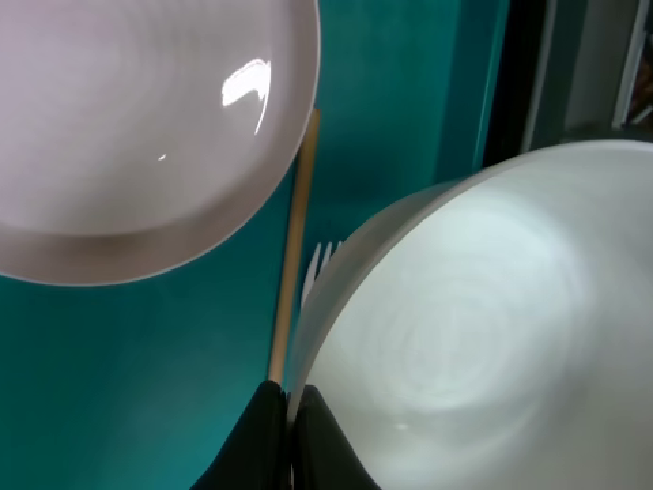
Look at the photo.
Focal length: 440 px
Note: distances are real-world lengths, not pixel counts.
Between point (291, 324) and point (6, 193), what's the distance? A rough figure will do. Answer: 140mm
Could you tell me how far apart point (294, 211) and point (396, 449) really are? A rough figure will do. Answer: 111mm
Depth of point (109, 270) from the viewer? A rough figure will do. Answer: 177mm
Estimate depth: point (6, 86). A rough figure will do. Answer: 163mm
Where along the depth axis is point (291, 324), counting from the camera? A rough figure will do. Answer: 221mm
